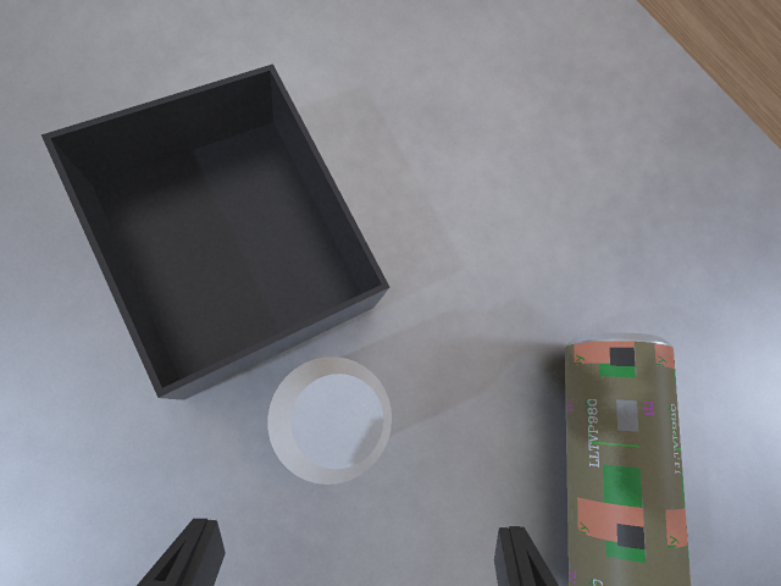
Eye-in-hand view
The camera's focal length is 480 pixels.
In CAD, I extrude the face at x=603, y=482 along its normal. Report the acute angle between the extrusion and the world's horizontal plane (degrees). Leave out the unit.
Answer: 36
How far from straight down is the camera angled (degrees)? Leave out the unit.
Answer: 17
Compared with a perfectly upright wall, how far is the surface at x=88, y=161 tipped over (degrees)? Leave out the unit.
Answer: 0
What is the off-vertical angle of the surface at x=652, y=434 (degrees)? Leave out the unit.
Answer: 85
